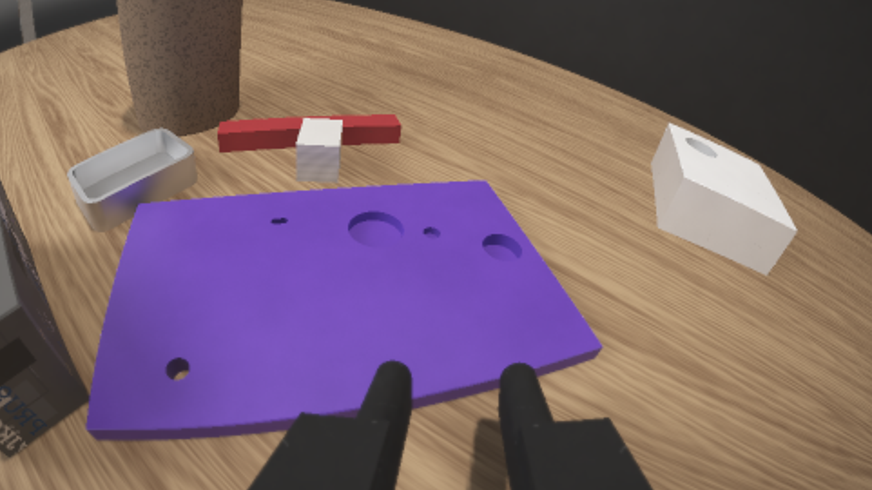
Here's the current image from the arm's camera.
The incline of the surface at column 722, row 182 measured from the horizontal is 1°.
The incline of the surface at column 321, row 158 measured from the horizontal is 90°.
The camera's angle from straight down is 50°.
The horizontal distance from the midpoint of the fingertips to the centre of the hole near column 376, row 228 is 100 mm.
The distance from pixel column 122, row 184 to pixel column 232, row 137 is 80 mm.
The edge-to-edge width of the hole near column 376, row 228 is 28 mm.
